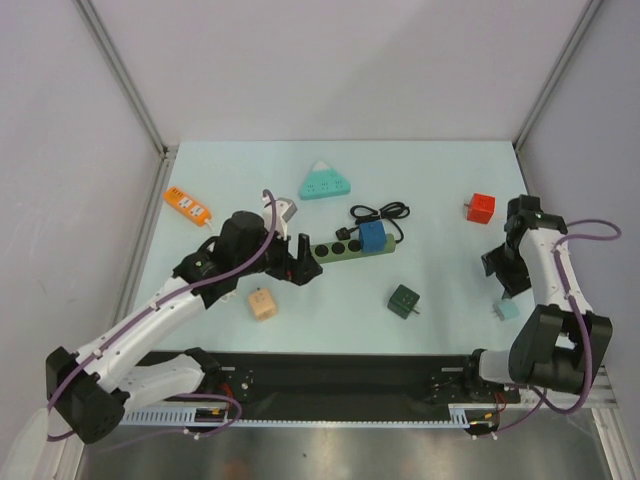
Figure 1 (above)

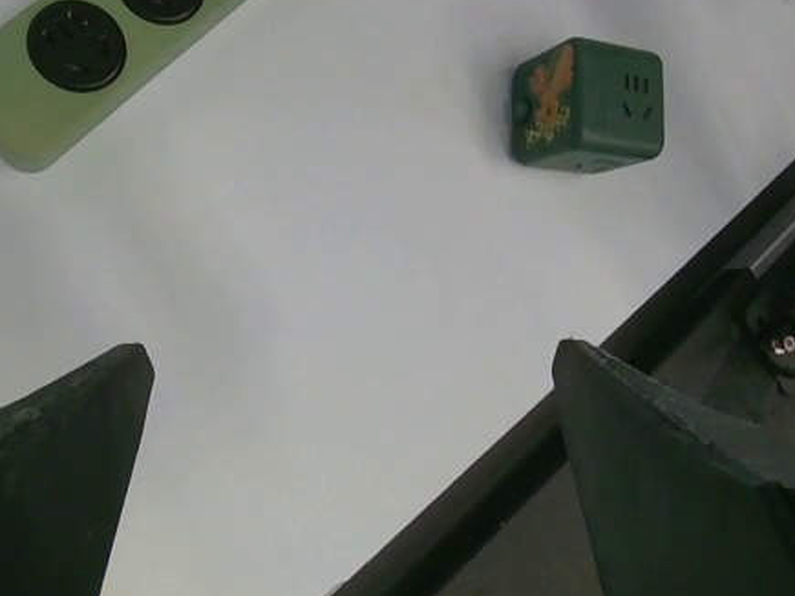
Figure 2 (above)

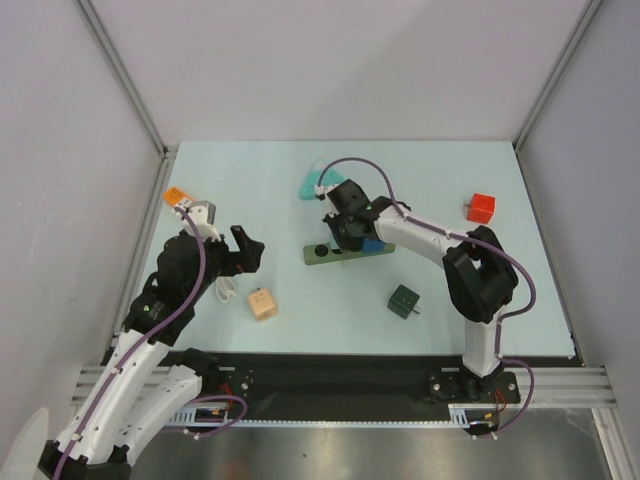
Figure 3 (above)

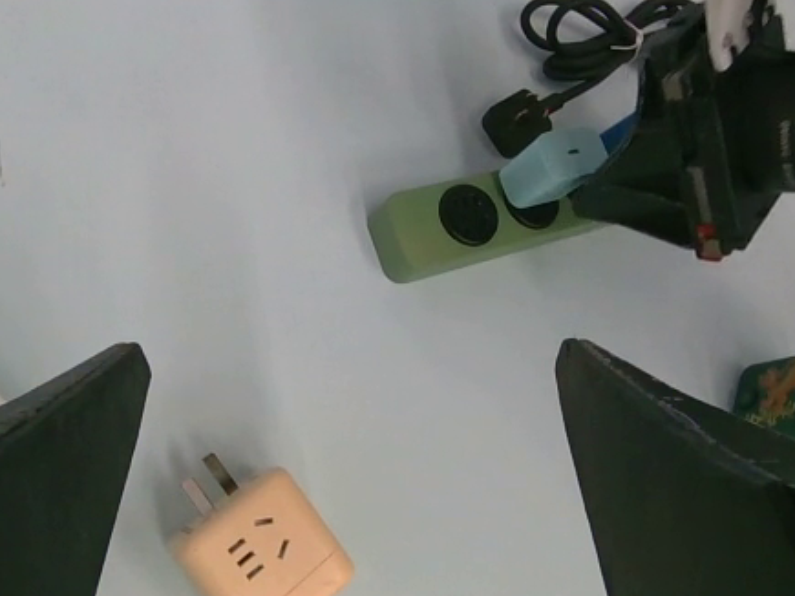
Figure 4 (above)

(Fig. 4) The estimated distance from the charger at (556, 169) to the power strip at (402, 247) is 9.2 cm.
